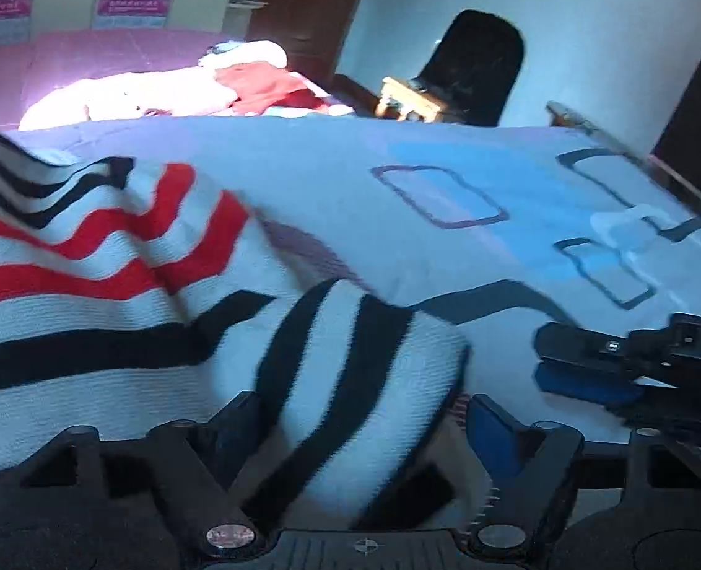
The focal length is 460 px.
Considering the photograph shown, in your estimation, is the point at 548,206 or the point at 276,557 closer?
the point at 276,557

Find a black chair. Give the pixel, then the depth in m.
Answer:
[475, 68], 2.406 m

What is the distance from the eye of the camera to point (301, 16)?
2973 millimetres

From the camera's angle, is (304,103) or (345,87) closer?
(304,103)

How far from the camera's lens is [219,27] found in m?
2.296

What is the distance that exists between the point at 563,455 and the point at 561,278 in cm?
36.0

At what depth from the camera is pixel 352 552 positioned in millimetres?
60

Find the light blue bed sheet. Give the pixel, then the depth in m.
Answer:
(491, 260), 0.388 m

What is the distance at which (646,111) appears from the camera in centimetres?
184.8

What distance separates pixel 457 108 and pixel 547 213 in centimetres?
224.3

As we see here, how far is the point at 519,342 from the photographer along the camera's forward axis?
1.027ft

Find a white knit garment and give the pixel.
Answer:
(57, 297)

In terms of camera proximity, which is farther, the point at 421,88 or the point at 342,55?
the point at 342,55

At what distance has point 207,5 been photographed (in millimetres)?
2153

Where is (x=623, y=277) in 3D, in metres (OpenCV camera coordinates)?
(0.304, -0.009, 0.456)

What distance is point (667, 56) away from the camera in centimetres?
167.5

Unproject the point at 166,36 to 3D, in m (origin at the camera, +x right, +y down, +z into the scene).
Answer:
(-0.749, -0.999, 1.581)

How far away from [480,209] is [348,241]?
0.596ft

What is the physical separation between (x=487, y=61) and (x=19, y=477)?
2.774 meters

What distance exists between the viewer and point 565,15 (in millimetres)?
2022
